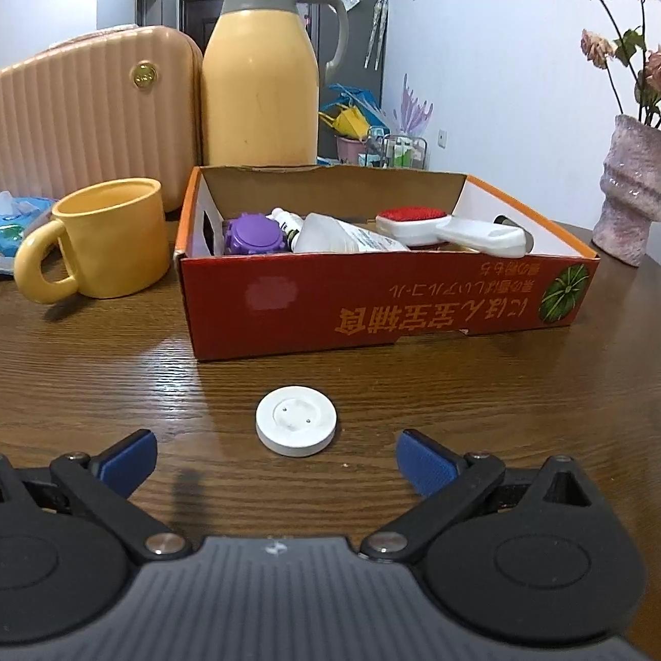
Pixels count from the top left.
Operator: Compute the depth of the pink ribbed case in camera coordinates.
[a] 47 millimetres
[b] 173 millimetres
[c] 332 millimetres
[d] 91 millimetres
Robot: c
Operator: Compute the depth of the red-topped white brush in camera coordinates.
[a] 249 millimetres
[b] 360 millimetres
Robot: a
Operator: Compute the depth of the yellow thermos in camera coordinates.
[a] 339 millimetres
[b] 187 millimetres
Robot: a
Operator: Compute the depth of the red cardboard box in camera coordinates.
[a] 125 millimetres
[b] 391 millimetres
[c] 70 millimetres
[d] 221 millimetres
Robot: d
Operator: Compute the depth of the yellow mug in camera coordinates.
[a] 166 millimetres
[b] 266 millimetres
Robot: b
Operator: Compute the depth of the white bottle in camera coordinates.
[a] 124 millimetres
[b] 237 millimetres
[c] 453 millimetres
Robot: b
Operator: the purple cap vs the white round disc, which is further away
[a] the white round disc
[b] the purple cap
Robot: b
Operator: How wide does the white round disc measure?
[a] 20 millimetres
[b] 41 millimetres
[c] 175 millimetres
[d] 85 millimetres
Robot: b
